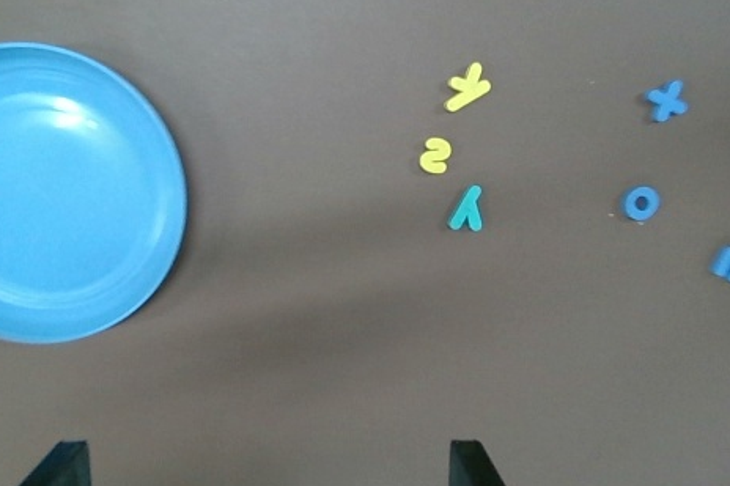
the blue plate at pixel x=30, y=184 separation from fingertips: 31.8 centimetres
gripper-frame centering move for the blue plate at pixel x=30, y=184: 17.9 centimetres left, 6.7 centimetres up
